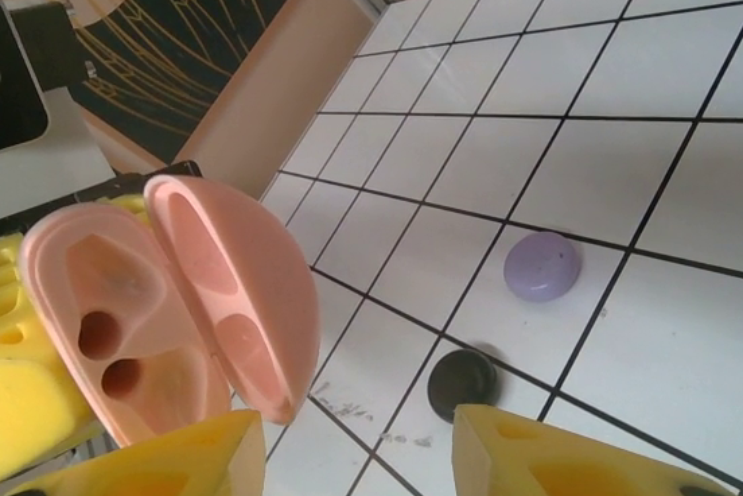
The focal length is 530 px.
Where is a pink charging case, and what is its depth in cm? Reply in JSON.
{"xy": [190, 306], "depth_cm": 9.9}
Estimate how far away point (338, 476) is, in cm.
39.4
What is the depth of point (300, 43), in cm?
79.4
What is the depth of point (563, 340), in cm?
32.9
